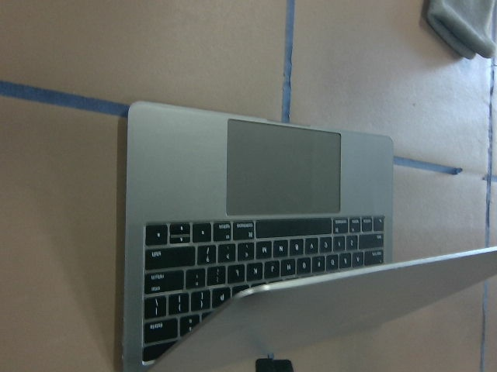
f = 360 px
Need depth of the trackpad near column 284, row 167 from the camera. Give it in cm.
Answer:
34.8
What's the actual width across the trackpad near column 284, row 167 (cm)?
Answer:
8.5
